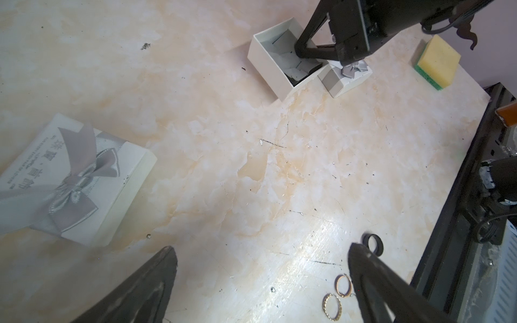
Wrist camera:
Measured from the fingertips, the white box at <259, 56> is 205 mm away.
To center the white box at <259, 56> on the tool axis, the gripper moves 2 mm left and 88 mm up.
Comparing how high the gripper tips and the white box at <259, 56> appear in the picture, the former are lower.
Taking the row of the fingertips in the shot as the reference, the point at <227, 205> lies above it.
